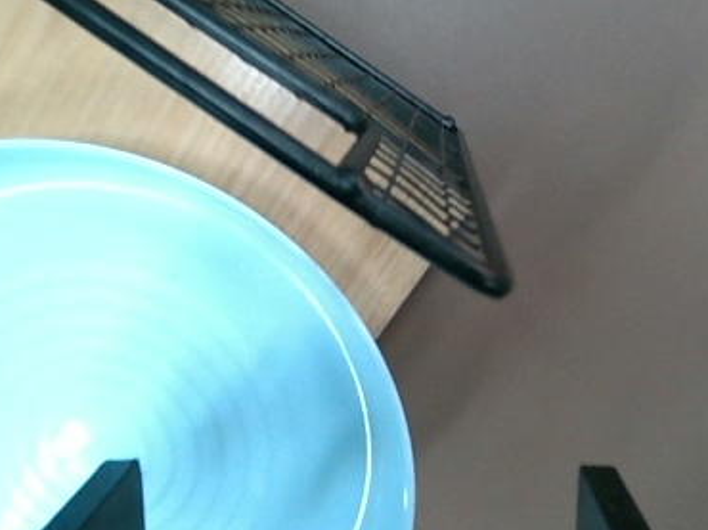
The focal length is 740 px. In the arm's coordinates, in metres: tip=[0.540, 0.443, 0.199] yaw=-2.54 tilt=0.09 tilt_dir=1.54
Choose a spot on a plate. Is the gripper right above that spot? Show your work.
Plate: pixel (25, 309)
Where the gripper would land: (382, 408)
Gap right in the picture ≈ -0.100 m
Gap up in the picture ≈ 0.025 m
Picture right, in the arm's axes = (cos(yaw), sin(yaw)) = (cos(-2.54), sin(-2.54)) = (-0.824, -0.566)
Picture up, in the arm's axes = (-sin(yaw), cos(yaw)) = (0.566, -0.824)
Move = gap right × picture right + gap up × picture up = -0.100 × (-0.824, -0.566) + 0.025 × (0.566, -0.824) = (0.097, 0.036) m
Goal = tip + move = (0.540, 0.443) + (0.097, 0.036) = (0.637, 0.479) m
Distance to move = √(0.097² + 0.036²) = 0.103 m
Lined up (within 0.02 m)? 0.103 ≥ 0.02, so no
